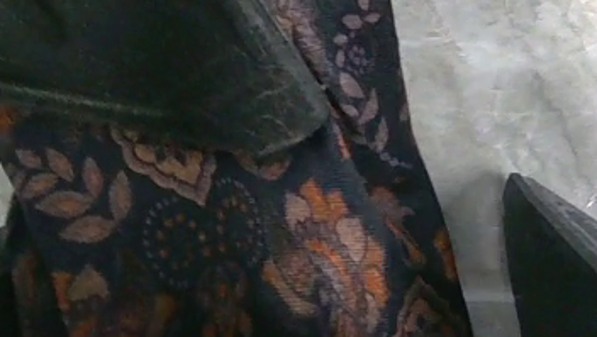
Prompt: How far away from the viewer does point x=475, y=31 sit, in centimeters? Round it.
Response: 16 cm from the camera.

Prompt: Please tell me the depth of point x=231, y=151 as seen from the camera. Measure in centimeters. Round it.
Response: Maybe 10 cm.

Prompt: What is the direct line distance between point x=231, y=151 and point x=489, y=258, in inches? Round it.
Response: It's about 3 in.

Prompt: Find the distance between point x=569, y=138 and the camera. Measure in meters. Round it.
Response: Point x=569, y=138 sits about 0.15 m away.

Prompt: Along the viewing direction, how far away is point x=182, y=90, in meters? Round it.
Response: Looks like 0.10 m.

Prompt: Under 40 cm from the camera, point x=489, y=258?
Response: yes

